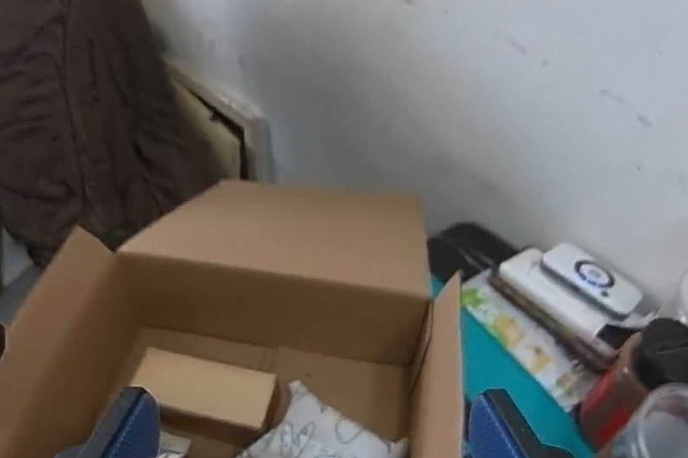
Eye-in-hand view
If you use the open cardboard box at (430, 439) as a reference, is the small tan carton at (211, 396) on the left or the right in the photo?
left
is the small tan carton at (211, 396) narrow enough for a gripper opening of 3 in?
yes
